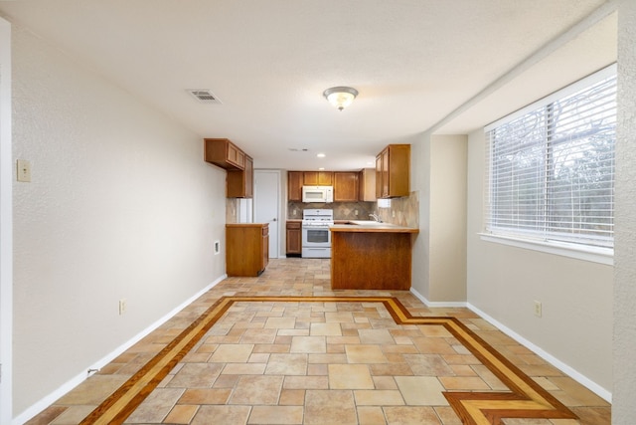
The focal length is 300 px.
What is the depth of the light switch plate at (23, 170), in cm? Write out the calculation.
Edges: (23, 159), (23, 182)
Physical size ≈ 12.3 cm
Apparent size = 182 - 159 = 23 px
Distance from the camera = focal length × physical size / apparent size = 300 × 12.3 / 23 = 160.4 cm
